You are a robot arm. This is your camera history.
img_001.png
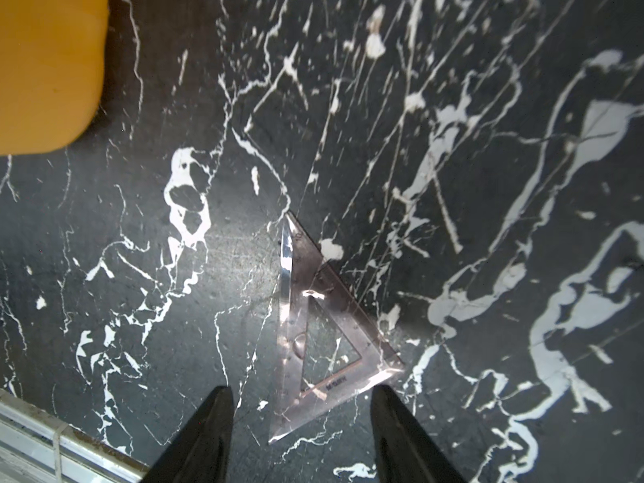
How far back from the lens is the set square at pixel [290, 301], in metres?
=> 0.129 m.
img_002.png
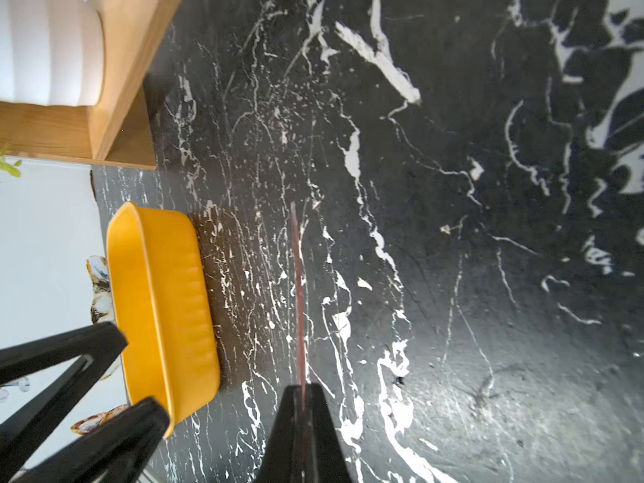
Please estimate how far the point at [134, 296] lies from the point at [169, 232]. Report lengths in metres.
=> 0.167 m.
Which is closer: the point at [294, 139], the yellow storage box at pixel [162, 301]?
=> The point at [294, 139].
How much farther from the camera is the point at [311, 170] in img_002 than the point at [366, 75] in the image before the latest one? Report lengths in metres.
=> 0.102 m.
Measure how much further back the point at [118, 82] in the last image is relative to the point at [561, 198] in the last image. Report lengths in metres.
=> 0.133 m.
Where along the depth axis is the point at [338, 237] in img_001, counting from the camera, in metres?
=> 0.119 m.
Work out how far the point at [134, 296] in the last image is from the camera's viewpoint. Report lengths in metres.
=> 0.388 m.
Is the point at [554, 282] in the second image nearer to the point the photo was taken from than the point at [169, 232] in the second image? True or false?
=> True.
